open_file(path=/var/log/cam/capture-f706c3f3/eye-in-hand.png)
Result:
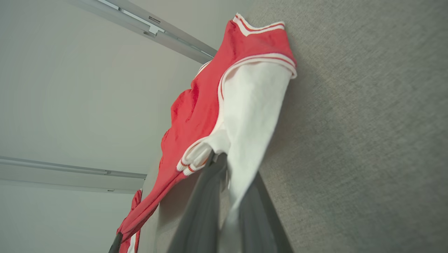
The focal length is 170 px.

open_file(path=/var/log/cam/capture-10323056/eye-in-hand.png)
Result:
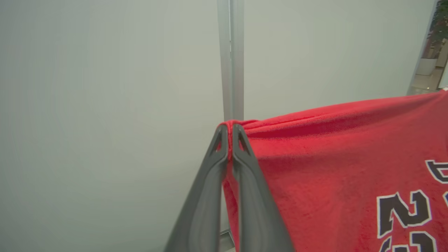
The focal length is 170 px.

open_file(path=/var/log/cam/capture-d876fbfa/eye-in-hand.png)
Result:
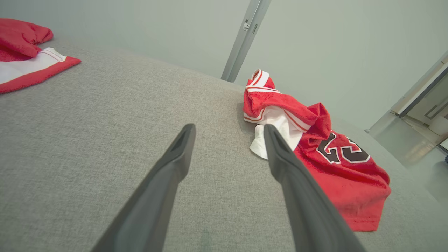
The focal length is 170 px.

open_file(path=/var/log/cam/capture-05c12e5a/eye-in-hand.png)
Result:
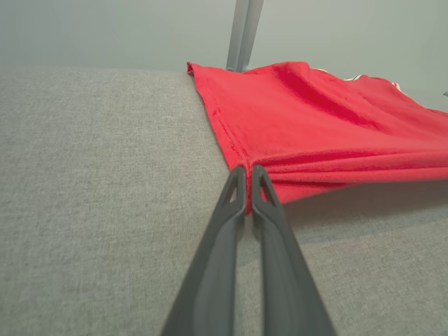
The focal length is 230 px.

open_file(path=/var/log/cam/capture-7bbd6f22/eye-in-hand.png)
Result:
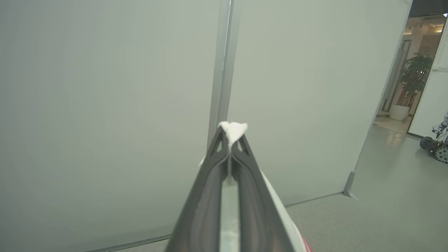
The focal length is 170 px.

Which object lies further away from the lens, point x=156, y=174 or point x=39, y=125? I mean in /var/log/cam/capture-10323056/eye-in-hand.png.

Point x=156, y=174

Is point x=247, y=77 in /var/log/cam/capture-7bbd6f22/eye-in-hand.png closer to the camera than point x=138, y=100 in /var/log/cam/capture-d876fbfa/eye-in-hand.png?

No

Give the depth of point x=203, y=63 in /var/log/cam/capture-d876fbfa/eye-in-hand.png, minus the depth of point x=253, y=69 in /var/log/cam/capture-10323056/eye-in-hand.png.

194 mm

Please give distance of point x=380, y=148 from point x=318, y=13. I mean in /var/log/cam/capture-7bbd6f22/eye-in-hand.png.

2555 mm

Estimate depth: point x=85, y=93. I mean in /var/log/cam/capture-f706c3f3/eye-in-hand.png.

677 mm

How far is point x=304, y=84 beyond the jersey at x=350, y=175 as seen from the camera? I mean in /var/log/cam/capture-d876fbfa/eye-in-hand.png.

589 mm

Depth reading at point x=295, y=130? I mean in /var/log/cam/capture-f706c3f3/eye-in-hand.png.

155 mm

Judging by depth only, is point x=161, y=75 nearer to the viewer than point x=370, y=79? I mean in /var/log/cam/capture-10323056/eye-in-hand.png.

Yes

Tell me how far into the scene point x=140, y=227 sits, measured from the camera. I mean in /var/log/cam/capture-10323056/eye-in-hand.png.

589 mm

